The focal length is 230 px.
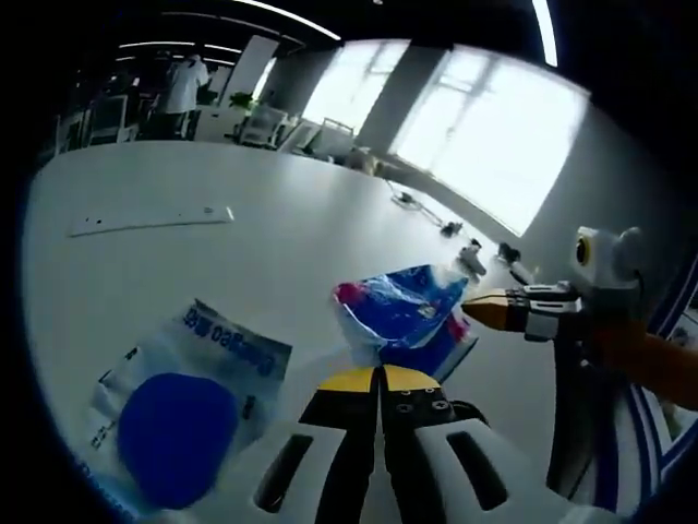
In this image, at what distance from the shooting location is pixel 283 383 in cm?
16.1

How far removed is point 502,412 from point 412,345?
213mm

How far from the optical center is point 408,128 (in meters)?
2.294

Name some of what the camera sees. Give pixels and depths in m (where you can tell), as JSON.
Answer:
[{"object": "pouch", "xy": [180, 415]}, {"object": "blue pack", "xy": [406, 310], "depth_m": 0.175}, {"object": "bench", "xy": [273, 229], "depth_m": 0.337}]

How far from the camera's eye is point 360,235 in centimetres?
47.0

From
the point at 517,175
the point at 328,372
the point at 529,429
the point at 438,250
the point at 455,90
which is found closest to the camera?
the point at 328,372

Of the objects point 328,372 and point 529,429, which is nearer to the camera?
point 328,372

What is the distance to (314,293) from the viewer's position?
268mm

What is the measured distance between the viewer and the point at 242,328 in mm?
157

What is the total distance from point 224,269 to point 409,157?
251.7 cm

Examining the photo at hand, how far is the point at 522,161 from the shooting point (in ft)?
5.294

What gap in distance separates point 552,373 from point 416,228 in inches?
22.42

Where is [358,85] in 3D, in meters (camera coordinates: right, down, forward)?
(-0.216, -2.739, 2.664)

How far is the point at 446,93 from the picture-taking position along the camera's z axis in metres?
1.922

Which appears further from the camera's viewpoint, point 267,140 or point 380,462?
point 267,140

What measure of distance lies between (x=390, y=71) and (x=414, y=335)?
11.440 feet

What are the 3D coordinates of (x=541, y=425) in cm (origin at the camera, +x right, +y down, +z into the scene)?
(26.2, 24.2, 22.3)

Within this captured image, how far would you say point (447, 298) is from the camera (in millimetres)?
198
